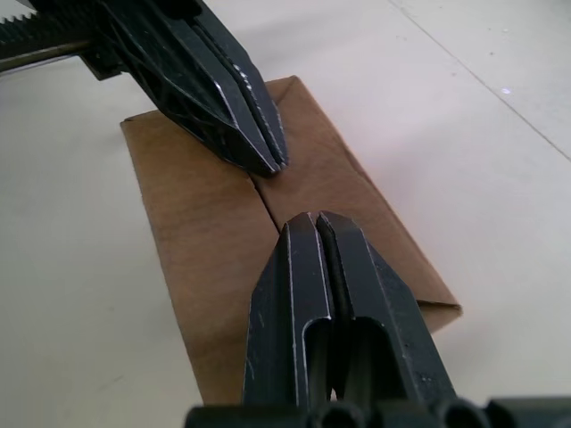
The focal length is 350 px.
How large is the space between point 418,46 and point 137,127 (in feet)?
0.76

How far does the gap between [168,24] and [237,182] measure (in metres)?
0.05

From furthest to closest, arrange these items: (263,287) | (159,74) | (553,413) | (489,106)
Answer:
(489,106) → (159,74) → (263,287) → (553,413)

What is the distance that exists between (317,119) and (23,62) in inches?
3.74

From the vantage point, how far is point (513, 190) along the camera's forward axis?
20.0 centimetres

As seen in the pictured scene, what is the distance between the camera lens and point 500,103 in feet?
0.78

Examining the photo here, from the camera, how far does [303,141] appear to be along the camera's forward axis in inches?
4.79

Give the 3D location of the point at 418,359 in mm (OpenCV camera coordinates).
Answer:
(22, 24, 56)

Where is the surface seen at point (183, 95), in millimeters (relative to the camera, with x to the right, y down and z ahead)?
(-30, -34, 101)

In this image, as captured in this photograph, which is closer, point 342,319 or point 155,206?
point 342,319

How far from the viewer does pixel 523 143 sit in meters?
0.22

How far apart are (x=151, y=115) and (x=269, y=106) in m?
0.05

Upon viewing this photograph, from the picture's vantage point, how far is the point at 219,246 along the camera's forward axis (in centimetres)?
10.5

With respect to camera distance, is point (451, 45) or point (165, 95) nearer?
point (165, 95)

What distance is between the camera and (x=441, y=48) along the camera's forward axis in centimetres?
26.4

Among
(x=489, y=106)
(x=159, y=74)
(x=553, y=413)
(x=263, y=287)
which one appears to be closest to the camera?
(x=553, y=413)

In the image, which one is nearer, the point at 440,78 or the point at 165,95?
the point at 165,95

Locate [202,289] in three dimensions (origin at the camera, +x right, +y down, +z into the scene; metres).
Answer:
(-0.023, 0.021, 0.098)

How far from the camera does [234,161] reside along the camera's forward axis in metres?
0.11

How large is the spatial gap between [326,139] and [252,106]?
0.097ft

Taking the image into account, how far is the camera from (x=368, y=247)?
0.260 feet

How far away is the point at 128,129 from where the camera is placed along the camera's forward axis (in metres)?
0.12

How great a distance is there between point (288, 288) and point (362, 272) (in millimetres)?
15
